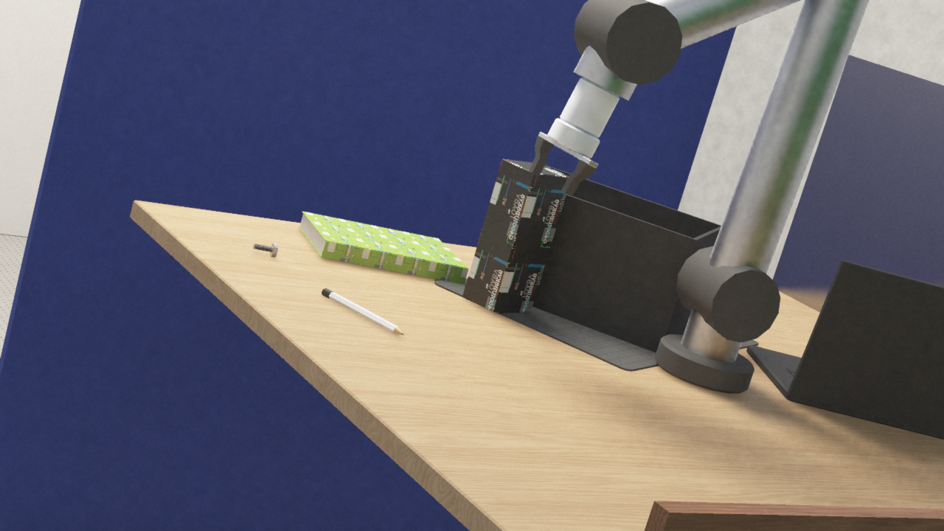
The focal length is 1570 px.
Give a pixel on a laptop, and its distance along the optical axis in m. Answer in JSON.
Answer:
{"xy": [870, 352], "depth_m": 2.136}

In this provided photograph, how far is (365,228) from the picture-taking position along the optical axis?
2324 millimetres

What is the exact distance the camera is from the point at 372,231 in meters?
2.32

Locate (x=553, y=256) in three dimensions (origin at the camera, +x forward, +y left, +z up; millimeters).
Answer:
(2234, -116, 13)

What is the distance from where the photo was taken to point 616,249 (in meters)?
2.20

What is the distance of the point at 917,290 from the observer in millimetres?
2104

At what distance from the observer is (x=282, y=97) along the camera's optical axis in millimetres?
2660

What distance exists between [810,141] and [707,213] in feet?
14.49

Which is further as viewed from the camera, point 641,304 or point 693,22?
point 641,304

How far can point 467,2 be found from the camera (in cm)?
278.4

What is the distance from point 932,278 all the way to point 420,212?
0.91 meters

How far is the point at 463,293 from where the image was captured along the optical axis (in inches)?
86.52

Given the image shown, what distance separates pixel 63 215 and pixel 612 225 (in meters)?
0.92

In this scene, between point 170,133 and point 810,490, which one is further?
point 170,133

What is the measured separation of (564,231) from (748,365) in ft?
1.05

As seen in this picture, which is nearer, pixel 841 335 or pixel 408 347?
pixel 408 347

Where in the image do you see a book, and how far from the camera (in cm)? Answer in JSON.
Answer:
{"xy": [382, 248], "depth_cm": 223.1}

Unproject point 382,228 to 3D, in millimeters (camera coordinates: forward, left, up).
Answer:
(2351, 134, 55)

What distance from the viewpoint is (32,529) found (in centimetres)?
269.2
